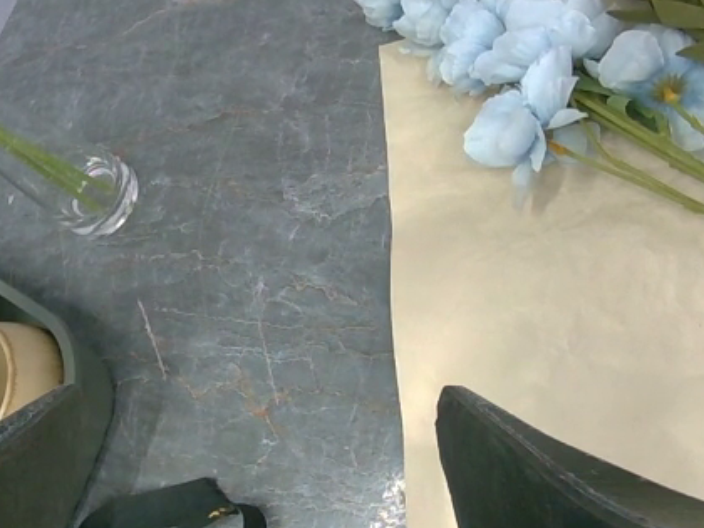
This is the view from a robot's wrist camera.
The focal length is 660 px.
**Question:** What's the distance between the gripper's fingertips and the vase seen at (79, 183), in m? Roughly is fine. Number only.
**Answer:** 0.39

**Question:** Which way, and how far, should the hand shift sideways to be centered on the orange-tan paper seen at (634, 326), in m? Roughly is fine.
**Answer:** right: 0.18

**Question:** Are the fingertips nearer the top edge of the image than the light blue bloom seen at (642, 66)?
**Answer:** no

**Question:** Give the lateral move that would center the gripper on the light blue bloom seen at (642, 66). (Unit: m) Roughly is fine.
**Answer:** right: 0.18

